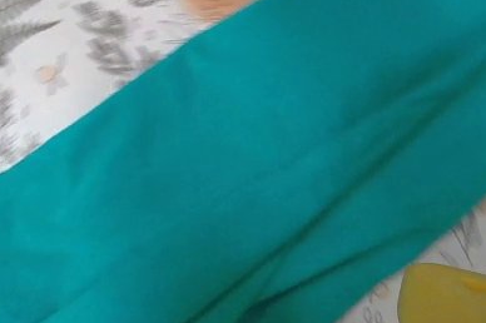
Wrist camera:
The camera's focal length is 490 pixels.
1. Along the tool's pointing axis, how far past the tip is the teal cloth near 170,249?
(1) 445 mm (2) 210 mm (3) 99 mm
3
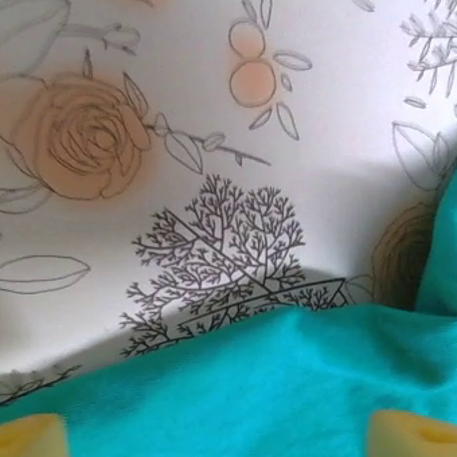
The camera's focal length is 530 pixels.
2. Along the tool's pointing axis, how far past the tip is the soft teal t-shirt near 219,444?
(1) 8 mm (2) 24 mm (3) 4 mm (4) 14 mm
2
